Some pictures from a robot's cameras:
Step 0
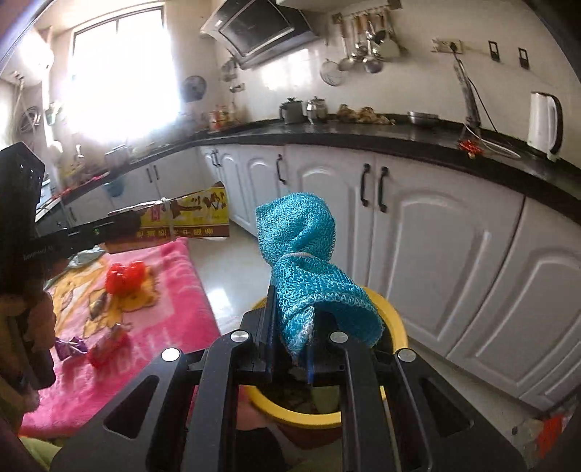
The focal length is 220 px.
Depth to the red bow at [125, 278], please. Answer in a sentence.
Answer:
Looking through the camera, the red bow at [125, 278] is about 35.3cm away.
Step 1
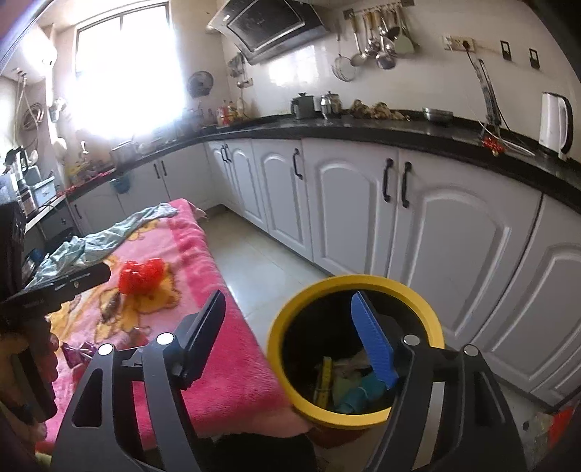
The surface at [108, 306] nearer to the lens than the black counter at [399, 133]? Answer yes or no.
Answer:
Yes.
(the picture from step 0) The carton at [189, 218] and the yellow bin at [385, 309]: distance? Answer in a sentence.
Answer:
The distance from the carton at [189, 218] to the yellow bin at [385, 309] is 32.5cm.
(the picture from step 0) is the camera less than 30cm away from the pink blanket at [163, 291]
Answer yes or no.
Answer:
No.
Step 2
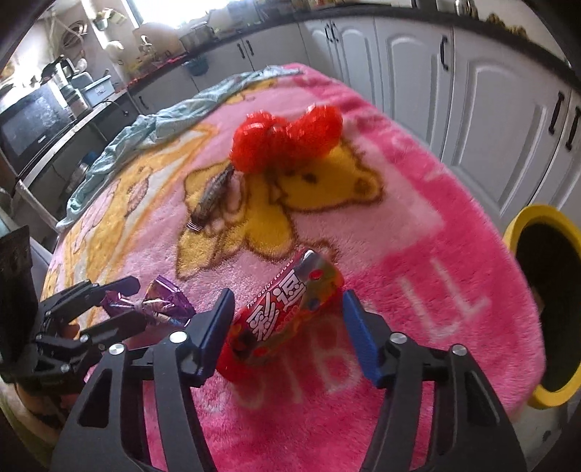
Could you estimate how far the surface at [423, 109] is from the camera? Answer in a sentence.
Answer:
The photo places the surface at [423, 109] at a depth of 64.1cm.
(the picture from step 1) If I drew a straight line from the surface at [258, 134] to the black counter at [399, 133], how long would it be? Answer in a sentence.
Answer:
The 3D distance between the surface at [258, 134] and the black counter at [399, 133] comes to 69.5cm.
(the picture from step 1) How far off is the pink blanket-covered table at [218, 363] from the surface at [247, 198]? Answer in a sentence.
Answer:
Measured point to point, the surface at [247, 198] and the pink blanket-covered table at [218, 363] are 126.5cm apart.
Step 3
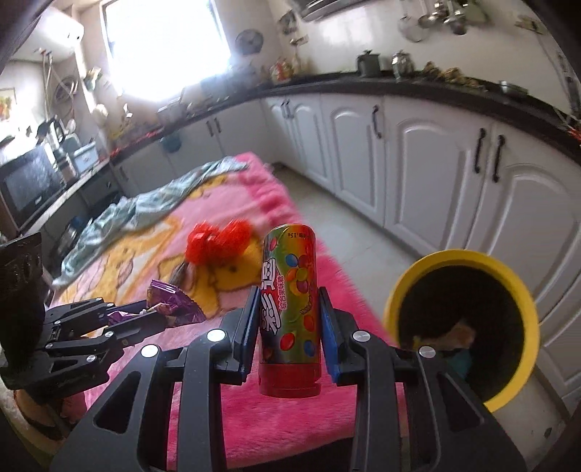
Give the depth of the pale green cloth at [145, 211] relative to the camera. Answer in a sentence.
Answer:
From the viewpoint of this photo, the pale green cloth at [145, 211] is 52.3cm away.
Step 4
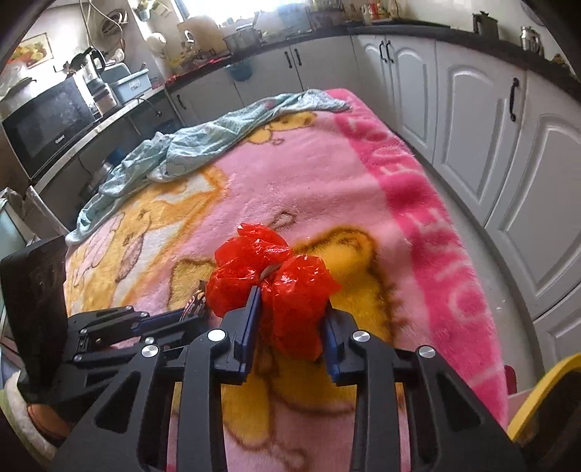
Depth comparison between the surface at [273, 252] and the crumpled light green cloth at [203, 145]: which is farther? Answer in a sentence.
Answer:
When the surface at [273, 252] and the crumpled light green cloth at [203, 145] are compared by camera distance, the farther is the crumpled light green cloth at [203, 145].
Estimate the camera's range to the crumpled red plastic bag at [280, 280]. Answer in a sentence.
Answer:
The distance between the lens and the crumpled red plastic bag at [280, 280] is 11.1cm.
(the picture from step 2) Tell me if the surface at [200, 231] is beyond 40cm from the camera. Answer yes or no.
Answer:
No.
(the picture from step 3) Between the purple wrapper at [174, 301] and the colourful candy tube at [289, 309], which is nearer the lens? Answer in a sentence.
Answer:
Of the colourful candy tube at [289, 309] and the purple wrapper at [174, 301], the one in front from the camera's view is the colourful candy tube.
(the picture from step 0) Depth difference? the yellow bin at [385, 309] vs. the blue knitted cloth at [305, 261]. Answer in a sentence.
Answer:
Along the optical axis, the yellow bin at [385, 309] is offset behind the blue knitted cloth at [305, 261] by 20.5cm.
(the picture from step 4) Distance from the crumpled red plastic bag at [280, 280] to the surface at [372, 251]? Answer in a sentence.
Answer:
The real-world distance between the surface at [372, 251] and the crumpled red plastic bag at [280, 280] is approximately 8.7cm.
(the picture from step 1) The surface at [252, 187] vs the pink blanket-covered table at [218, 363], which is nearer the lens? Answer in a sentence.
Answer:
Out of the surface at [252, 187] and the pink blanket-covered table at [218, 363], closest to the camera is the pink blanket-covered table at [218, 363].
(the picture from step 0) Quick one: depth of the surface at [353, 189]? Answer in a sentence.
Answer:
The estimated depth of the surface at [353, 189] from the camera is 62.8cm.
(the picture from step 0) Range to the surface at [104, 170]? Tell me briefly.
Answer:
The surface at [104, 170] sits 141.5cm from the camera.
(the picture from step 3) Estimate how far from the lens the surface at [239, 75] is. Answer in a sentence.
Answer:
The range from the camera to the surface at [239, 75] is 168.3cm.
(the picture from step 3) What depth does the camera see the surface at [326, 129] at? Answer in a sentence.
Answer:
Looking through the camera, the surface at [326, 129] is about 100.3cm away.
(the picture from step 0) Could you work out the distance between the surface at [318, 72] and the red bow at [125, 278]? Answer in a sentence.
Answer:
The 3D distance between the surface at [318, 72] and the red bow at [125, 278] comes to 140.0cm.
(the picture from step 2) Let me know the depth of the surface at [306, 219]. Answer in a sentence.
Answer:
The distance from the camera to the surface at [306, 219] is 17.9cm.
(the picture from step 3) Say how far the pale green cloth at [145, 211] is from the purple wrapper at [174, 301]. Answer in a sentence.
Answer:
The vector from the pale green cloth at [145, 211] to the purple wrapper at [174, 301] has a length of 49.6cm.
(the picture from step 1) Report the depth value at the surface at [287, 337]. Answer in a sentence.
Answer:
Looking through the camera, the surface at [287, 337] is about 33.9cm away.
